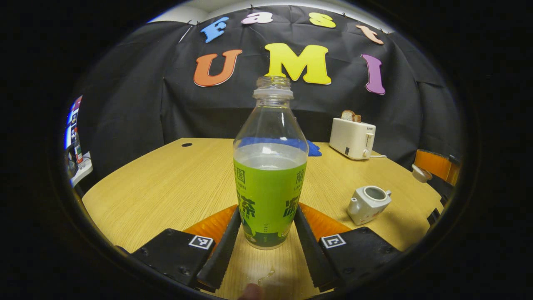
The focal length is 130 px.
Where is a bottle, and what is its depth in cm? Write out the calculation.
Position in the image: (271, 147)
Edges: (234, 162), (306, 162)
Span in the image = 306 - 234 = 72 px
Actual span ~ 5.1 cm
Distance from the camera = focal length * actual span / span in the image = 130 * 5.1 / 72 = 9.2 cm
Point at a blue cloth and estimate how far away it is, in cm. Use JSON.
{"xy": [247, 141], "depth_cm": 8.8}
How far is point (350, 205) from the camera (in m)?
0.151
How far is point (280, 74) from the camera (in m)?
0.520
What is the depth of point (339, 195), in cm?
22.6
